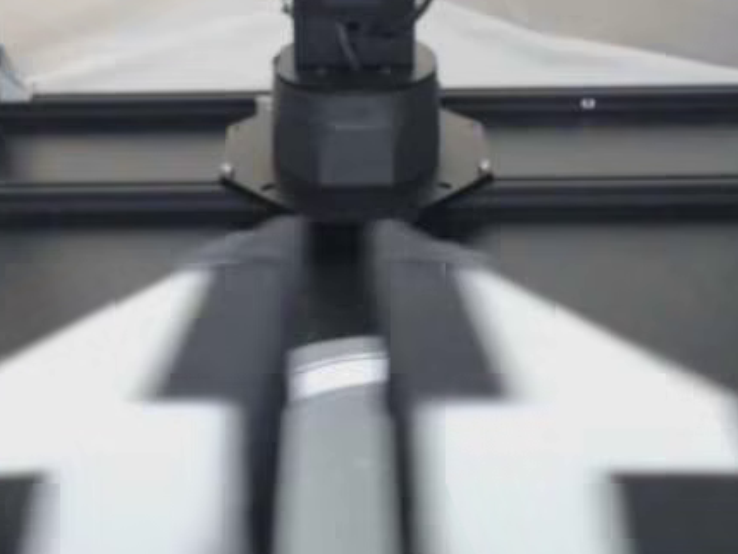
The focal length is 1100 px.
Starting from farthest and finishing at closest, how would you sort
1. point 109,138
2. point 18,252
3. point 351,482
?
point 109,138 → point 18,252 → point 351,482

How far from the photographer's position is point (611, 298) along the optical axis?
71.2cm

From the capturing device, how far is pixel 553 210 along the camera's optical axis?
808mm

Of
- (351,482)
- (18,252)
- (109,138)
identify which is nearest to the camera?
(351,482)

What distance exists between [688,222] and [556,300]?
0.515 feet

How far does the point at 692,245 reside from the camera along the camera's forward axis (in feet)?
2.543

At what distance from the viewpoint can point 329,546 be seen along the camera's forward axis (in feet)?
1.679

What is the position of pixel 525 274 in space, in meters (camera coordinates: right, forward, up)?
(0.104, 0.735, 0.002)

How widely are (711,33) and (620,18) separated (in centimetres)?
8.4

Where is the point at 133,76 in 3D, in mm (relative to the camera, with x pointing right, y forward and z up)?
(-227, 1045, 193)

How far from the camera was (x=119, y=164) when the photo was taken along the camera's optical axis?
875mm

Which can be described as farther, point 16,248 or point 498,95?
point 498,95

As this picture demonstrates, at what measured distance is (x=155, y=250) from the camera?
75.4 centimetres

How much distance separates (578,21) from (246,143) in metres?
0.390

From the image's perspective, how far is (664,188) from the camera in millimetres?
815

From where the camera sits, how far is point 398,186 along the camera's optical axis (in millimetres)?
773

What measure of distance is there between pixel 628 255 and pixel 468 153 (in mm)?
145

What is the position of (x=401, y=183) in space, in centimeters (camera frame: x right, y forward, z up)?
(2.3, 77.6, 6.6)

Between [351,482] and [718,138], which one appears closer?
[351,482]

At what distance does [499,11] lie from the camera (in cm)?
107.8

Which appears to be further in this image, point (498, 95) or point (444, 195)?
point (498, 95)

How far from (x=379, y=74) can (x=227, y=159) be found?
139mm

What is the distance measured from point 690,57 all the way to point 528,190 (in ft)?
1.067
